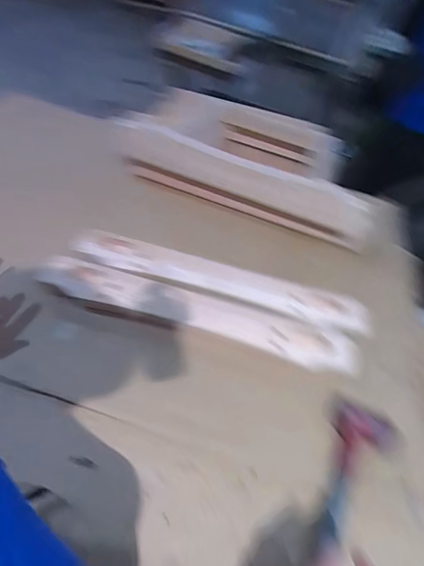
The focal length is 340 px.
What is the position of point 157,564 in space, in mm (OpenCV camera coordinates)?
(-58, 303, 366)

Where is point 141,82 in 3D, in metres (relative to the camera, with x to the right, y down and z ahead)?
(-0.415, -1.194, 2.014)

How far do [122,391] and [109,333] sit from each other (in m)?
0.090

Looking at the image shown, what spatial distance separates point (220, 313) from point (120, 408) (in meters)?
0.190

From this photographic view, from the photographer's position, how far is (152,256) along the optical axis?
568 millimetres

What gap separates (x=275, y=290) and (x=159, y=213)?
34.8 centimetres

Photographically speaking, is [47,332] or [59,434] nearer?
[59,434]

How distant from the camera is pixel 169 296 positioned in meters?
0.519

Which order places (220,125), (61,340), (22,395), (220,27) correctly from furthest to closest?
(220,27), (220,125), (61,340), (22,395)

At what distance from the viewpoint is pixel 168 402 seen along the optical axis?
0.457 metres

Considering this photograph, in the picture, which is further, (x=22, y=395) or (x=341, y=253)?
(x=341, y=253)

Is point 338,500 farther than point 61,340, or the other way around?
point 61,340

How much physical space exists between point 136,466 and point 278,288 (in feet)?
1.059

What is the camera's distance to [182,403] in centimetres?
45.8

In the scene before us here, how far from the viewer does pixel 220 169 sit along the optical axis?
0.616 meters

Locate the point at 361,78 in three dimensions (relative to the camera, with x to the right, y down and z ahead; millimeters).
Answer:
(1012, -1377, 2234)

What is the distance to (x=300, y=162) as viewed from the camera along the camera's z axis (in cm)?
88.2

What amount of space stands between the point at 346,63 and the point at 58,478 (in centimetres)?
252.2

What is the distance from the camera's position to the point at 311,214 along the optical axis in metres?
0.647

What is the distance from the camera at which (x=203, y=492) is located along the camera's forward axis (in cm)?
40.8

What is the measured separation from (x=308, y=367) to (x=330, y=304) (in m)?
0.114

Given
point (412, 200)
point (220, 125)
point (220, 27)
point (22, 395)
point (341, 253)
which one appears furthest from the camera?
point (220, 27)

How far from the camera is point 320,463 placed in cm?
45.4
